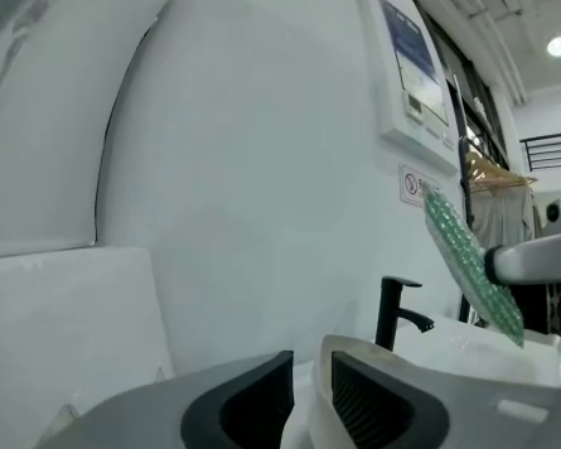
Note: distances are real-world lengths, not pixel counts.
d(the spot at (477, 341), the spot at (160, 256)):
29 inches
depth reading for the spot at (343, 139):
17 inches
the spot at (477, 341) distance from lens:
11 inches
